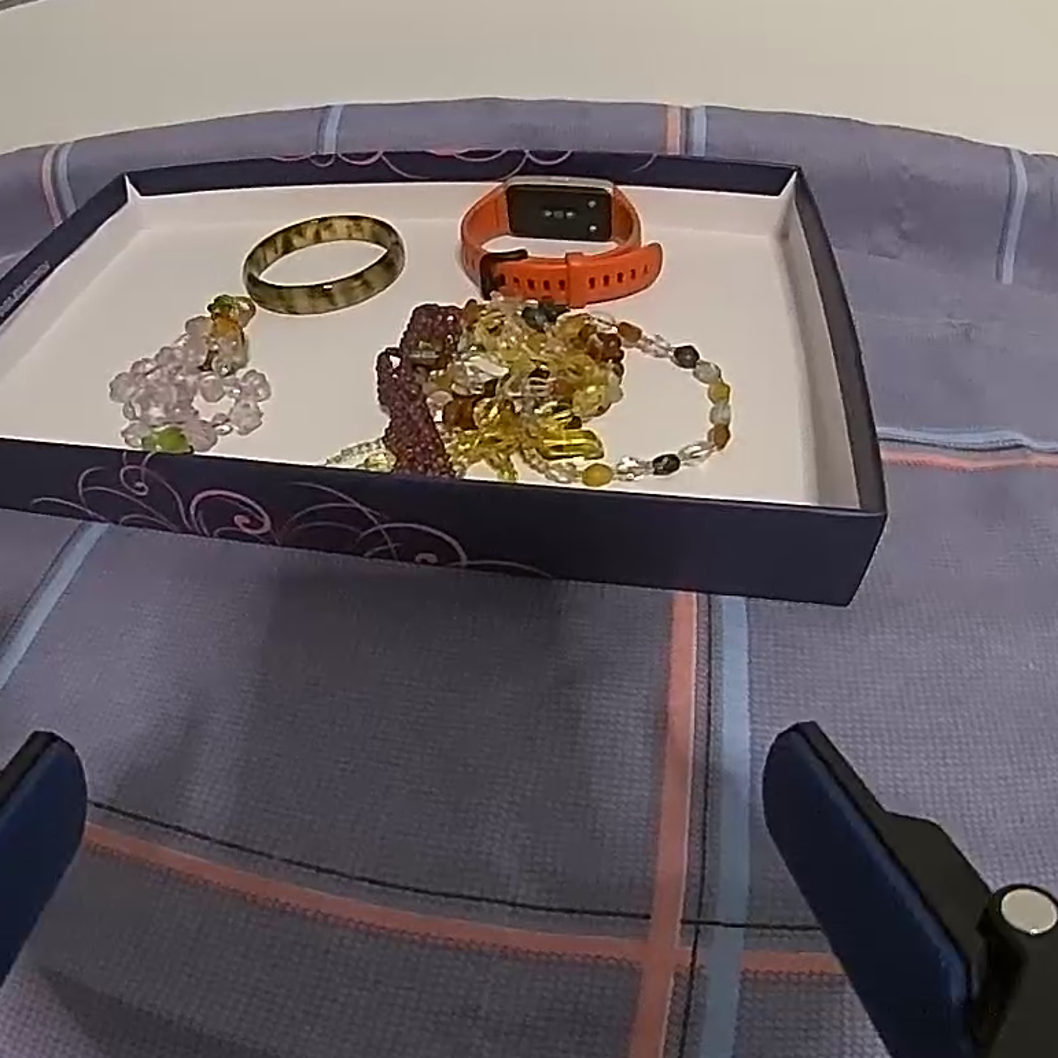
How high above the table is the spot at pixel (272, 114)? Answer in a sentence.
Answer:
The spot at pixel (272, 114) is 4.0cm above the table.
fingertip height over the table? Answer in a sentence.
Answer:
The fingertips are 3.6cm off the table.
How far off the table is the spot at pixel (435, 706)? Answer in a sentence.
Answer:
Relative to the table, the height of the spot at pixel (435, 706) is 0.0cm.
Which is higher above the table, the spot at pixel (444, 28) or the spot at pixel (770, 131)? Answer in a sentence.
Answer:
The one that's higher is the spot at pixel (444, 28).
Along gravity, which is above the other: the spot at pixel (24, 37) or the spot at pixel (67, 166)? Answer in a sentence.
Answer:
The one that's higher is the spot at pixel (24, 37).
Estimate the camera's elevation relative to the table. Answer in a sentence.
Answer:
The lens's height over the table is 14.9cm.
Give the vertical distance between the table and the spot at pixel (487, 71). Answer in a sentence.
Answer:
Relative to the table, the height of the spot at pixel (487, 71) is 5.3cm.
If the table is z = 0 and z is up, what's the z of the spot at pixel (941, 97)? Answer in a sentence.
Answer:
Measured up from the table, the spot at pixel (941, 97) is at 5.8cm.
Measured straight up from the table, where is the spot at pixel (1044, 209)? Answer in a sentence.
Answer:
Measured up from the table, the spot at pixel (1044, 209) is at 1.9cm.
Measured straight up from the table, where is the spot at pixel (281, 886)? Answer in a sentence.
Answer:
Relative to the table, the height of the spot at pixel (281, 886) is 0.0cm.
